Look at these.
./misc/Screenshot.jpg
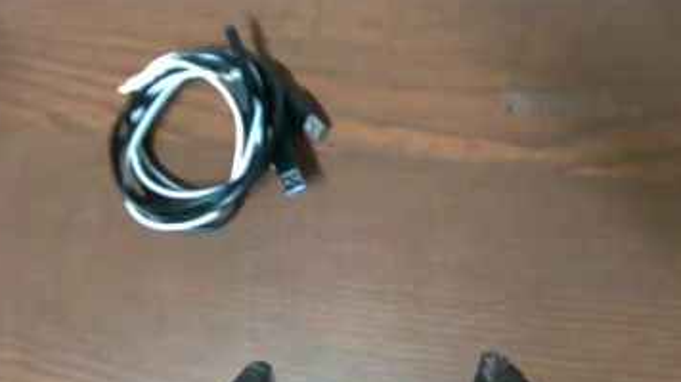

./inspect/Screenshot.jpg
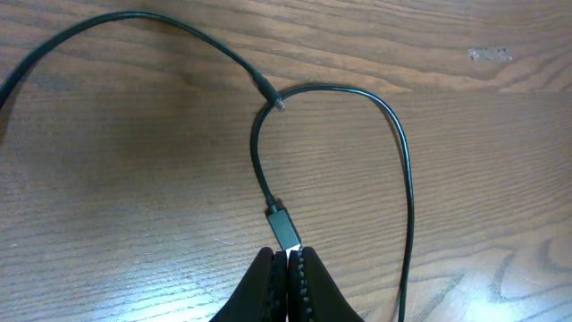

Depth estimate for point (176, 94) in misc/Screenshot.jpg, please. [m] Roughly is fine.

0.42m

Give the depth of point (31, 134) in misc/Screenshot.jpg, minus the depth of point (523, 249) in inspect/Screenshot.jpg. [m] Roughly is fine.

0.11m

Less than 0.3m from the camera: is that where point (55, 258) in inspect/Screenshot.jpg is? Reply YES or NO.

YES

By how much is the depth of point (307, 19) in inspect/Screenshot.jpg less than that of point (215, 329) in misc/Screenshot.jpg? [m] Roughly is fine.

0.14m

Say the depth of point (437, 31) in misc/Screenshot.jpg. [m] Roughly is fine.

0.40m

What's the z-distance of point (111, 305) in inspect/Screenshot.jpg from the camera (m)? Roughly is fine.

0.16m

